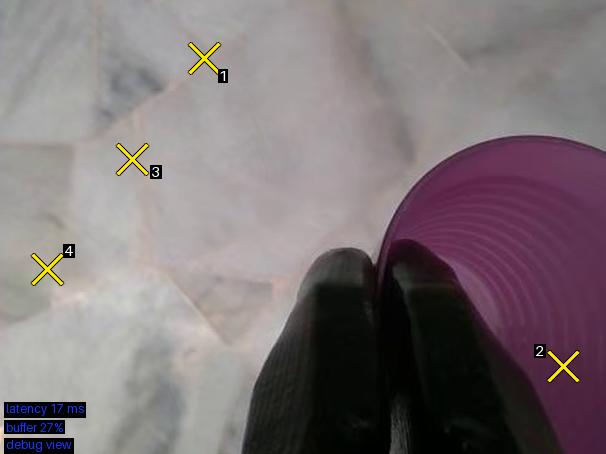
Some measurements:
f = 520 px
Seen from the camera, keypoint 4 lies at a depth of 716 mm.
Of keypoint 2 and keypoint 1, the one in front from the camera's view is keypoint 2.
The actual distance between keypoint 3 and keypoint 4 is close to 197 mm.
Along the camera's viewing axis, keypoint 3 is 686 mm out.
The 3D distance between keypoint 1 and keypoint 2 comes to 634 mm.
